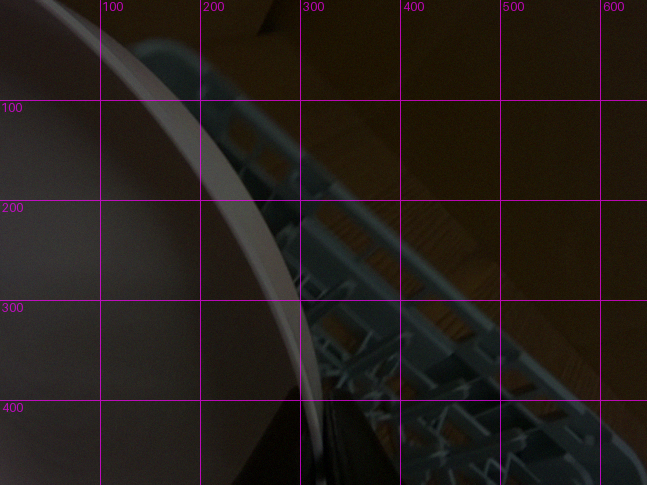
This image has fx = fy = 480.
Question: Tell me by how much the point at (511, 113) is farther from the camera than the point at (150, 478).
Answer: 33.6 cm

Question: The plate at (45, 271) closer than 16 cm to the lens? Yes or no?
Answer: yes

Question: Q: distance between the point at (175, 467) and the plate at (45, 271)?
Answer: 6.2 cm

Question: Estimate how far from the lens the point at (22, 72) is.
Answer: 9.9 cm

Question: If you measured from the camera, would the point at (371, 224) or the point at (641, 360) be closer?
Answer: the point at (371, 224)

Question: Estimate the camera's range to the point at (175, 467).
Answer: 12.9 cm

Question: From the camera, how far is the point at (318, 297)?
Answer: 38.1 cm

